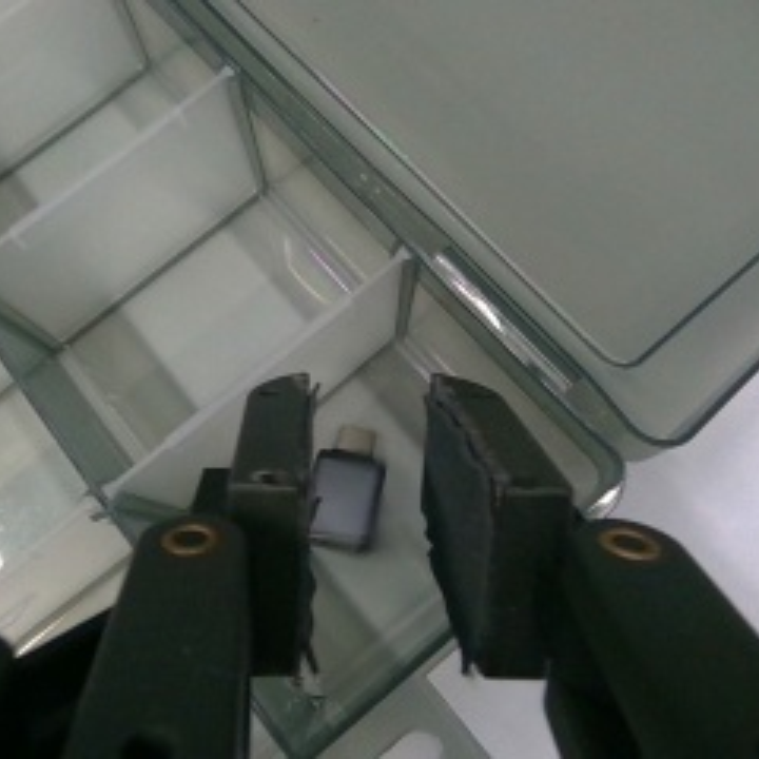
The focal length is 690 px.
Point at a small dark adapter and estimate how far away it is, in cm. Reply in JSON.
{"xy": [346, 501], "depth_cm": 13.3}
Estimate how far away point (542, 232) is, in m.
0.152
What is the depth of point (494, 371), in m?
0.145
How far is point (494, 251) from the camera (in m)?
0.152
